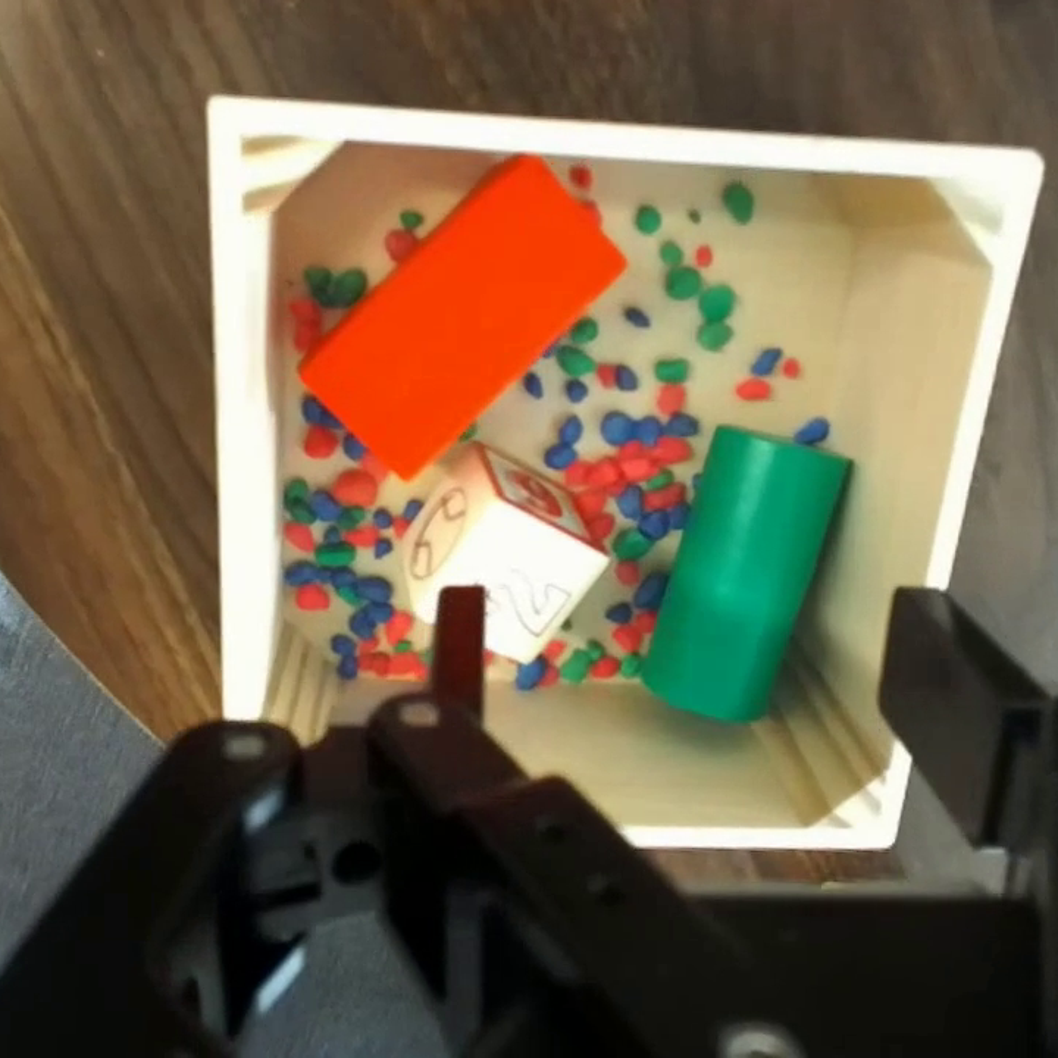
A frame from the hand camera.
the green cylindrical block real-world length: 6 cm
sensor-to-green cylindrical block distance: 23 cm
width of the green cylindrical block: 3 cm
